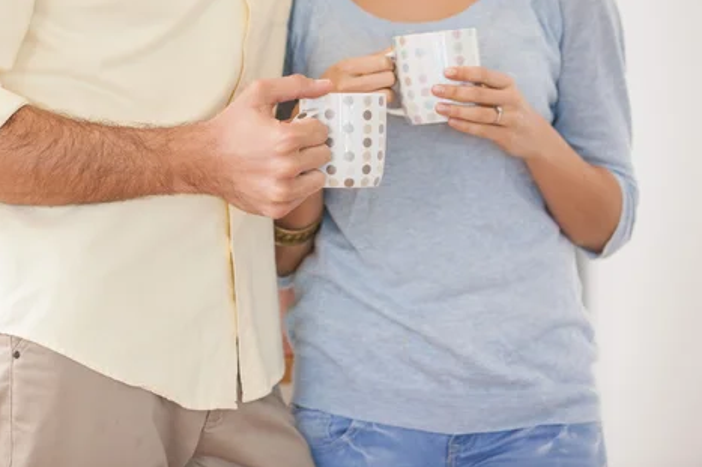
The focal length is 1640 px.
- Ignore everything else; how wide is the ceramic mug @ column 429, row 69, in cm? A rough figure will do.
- Just about 8 centimeters.
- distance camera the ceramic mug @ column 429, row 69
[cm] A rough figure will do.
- Roughly 167 centimeters.
